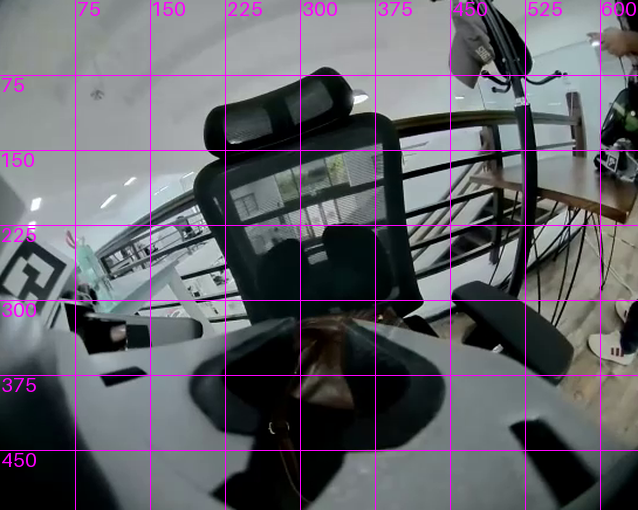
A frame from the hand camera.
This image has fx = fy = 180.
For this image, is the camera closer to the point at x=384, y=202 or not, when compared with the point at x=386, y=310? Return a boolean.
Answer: False
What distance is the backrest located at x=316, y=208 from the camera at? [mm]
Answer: 386
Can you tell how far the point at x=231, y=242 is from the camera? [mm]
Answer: 403
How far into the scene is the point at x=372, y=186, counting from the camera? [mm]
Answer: 368
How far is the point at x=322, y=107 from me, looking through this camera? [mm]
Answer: 319
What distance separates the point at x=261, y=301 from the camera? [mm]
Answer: 425
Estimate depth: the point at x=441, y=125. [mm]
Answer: 537
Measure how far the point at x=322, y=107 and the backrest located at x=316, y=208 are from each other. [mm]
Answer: 240
